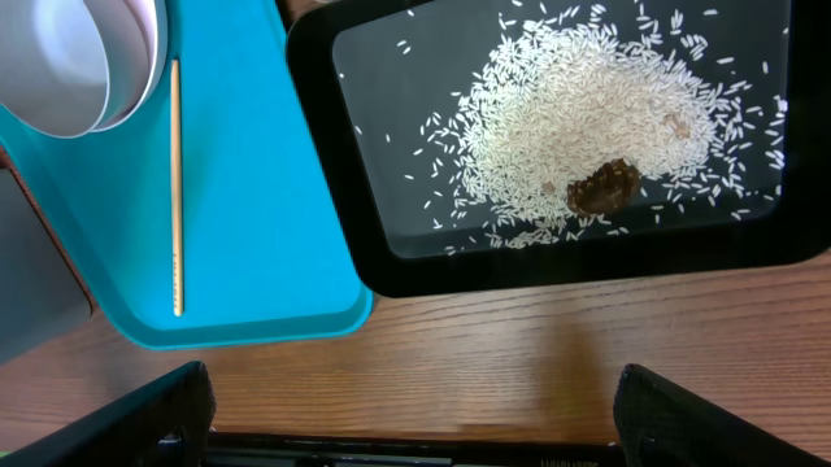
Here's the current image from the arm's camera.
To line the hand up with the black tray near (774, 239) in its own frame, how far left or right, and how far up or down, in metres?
Right: 0.208m and down: 0.033m

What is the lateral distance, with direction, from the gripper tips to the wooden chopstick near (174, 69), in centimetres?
Left: 17.5cm

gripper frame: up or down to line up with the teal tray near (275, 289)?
Down

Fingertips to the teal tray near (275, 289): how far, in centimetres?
30.0cm

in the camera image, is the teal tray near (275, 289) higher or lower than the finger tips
Higher

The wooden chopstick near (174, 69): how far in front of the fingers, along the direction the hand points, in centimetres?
25.3cm

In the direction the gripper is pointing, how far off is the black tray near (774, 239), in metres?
0.147m

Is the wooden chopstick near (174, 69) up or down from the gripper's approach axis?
Up

